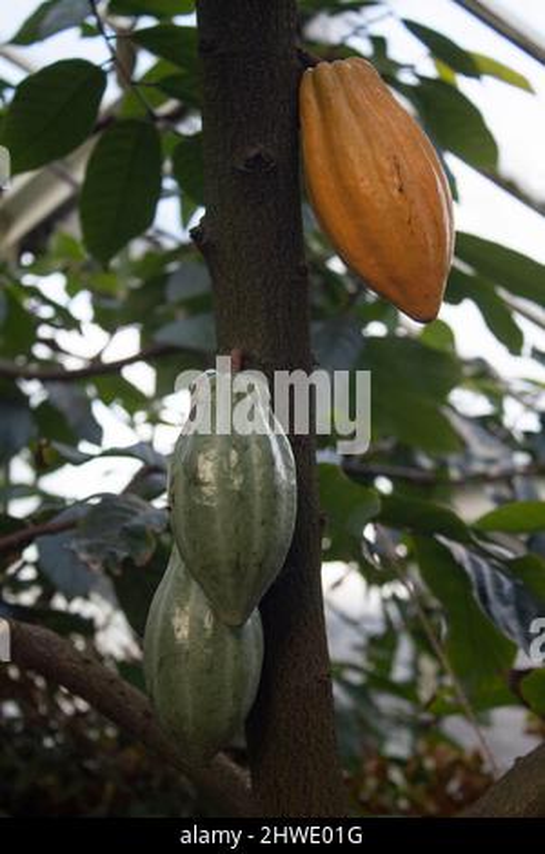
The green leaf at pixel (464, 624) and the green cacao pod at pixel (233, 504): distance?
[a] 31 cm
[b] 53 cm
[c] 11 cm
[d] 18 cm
b
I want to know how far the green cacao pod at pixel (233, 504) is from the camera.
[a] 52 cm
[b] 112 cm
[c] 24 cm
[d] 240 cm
b
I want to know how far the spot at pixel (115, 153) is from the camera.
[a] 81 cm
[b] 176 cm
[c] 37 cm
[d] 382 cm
b
